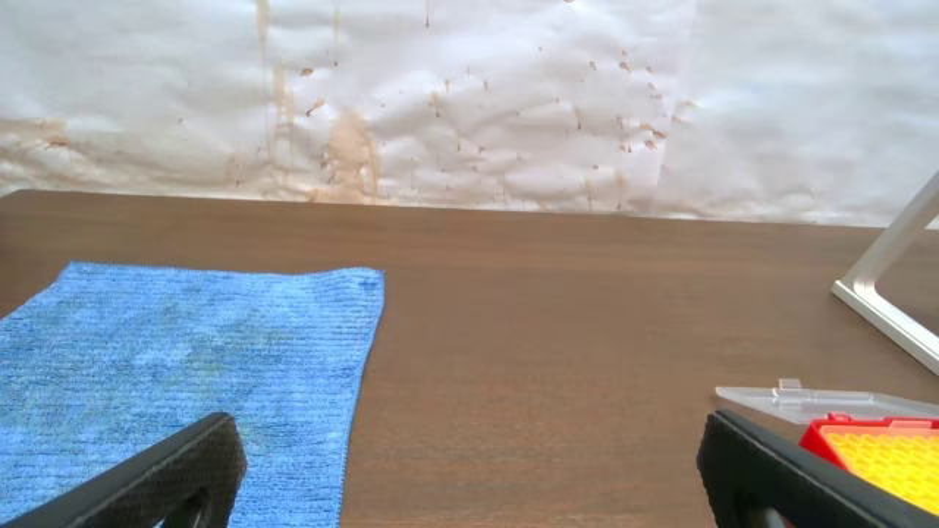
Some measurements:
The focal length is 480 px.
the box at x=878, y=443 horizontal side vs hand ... Right
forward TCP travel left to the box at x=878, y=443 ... 4.7in
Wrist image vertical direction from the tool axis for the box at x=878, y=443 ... Down
